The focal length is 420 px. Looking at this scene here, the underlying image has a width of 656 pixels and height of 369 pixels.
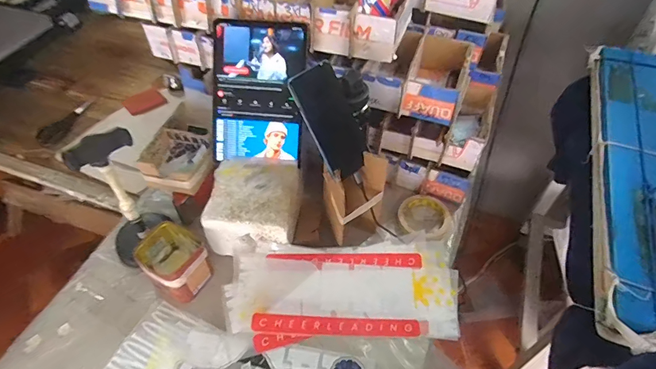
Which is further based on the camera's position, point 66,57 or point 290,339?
point 66,57

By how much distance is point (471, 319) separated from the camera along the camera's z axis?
4.796 ft

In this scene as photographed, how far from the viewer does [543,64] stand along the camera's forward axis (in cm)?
121.7

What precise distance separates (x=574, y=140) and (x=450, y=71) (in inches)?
11.58

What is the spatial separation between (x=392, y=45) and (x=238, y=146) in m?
0.320

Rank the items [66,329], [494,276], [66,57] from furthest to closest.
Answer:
1. [494,276]
2. [66,57]
3. [66,329]

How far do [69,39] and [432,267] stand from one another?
1269 millimetres

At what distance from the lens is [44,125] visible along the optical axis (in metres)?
1.046

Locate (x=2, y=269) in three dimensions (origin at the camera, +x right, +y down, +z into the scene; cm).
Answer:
(-126.9, 33.0, 161.9)

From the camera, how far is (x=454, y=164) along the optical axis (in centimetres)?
77.0

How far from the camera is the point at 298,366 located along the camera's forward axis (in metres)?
0.627

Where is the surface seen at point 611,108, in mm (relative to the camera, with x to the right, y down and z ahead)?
(497, -133, 728)

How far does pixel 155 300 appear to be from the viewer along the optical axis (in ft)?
2.307

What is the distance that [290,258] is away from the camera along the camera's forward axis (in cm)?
69.2

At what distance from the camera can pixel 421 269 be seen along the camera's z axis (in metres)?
0.718

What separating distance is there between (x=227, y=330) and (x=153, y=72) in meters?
0.810

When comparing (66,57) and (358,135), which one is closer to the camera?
(358,135)

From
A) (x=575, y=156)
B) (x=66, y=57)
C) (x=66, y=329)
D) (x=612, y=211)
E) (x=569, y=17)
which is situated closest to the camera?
(x=612, y=211)

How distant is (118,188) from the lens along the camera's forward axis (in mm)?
643

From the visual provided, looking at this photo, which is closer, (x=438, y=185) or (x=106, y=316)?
(x=106, y=316)

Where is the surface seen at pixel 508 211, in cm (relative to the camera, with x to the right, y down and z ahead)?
(75.8, 11.2, 174.2)

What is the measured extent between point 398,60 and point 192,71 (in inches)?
16.62

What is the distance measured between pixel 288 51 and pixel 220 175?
24.3 cm
